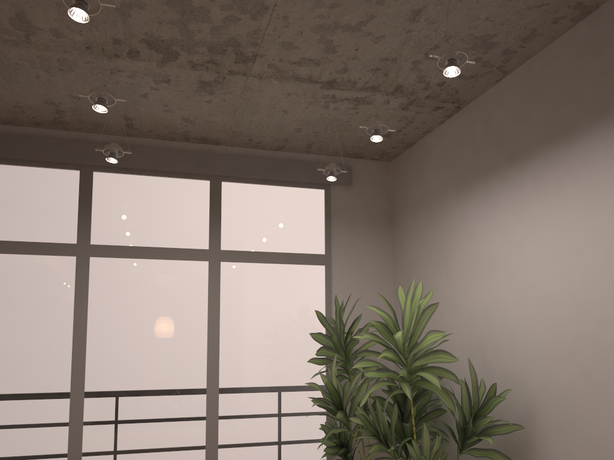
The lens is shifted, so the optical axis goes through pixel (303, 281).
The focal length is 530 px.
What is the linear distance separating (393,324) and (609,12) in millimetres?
1900

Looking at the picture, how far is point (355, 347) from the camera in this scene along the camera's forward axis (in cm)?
468

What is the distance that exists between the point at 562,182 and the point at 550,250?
0.37 meters

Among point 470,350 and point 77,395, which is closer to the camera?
point 470,350

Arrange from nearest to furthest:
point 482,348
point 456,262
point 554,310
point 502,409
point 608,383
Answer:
point 608,383
point 554,310
point 502,409
point 482,348
point 456,262

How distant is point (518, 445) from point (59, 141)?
3.93 m

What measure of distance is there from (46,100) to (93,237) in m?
1.05

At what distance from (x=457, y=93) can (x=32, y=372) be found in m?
3.66

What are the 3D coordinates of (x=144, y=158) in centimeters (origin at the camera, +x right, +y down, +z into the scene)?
(-128, -100, 430)

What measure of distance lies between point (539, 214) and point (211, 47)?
2.09 m

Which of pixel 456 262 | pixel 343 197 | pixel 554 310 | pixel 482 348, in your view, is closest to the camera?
pixel 554 310

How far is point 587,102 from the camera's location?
2.71 metres

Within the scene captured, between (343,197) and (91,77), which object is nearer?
(91,77)

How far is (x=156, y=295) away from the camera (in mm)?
4252

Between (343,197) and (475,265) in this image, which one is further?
(343,197)

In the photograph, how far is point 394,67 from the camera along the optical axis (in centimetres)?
323

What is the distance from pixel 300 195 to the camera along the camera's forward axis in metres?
4.68

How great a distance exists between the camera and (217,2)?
8.53 ft

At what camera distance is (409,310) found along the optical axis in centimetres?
306

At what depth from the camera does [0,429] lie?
3853 millimetres

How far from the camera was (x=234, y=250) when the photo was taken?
447 centimetres

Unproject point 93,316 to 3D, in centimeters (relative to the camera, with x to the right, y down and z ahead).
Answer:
(-163, 27, 411)

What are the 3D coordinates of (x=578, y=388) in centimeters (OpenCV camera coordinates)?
(141, 55, 271)
